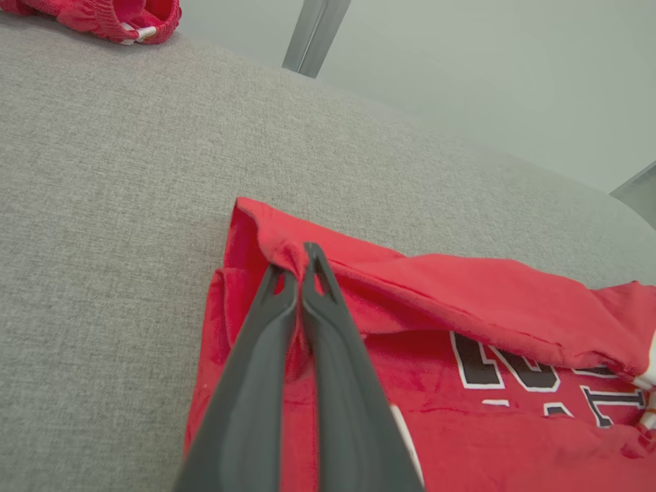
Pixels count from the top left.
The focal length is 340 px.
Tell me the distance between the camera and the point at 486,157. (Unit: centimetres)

As far as I can tell, the point at 486,157 is 40.7 cm from the camera.

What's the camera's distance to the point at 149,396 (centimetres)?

The range from the camera to the point at 149,396 is 12.0 cm.

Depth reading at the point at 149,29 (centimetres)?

In this image, the depth of the point at 149,29 is roughly 23.7 cm.

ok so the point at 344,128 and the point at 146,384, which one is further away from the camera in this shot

Of the point at 344,128 and the point at 146,384, the one sitting further away is the point at 344,128.

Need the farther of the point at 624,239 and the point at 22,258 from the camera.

Of the point at 624,239 and the point at 22,258, the more remote from the camera is the point at 624,239.

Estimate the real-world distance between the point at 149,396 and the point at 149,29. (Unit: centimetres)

Taking depth into account, the point at 149,396 and the point at 149,29 are 26.6 cm apart.

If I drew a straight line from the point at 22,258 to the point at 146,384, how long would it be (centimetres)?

The point at 146,384 lies at a distance from the point at 22,258 of about 7.4 cm.

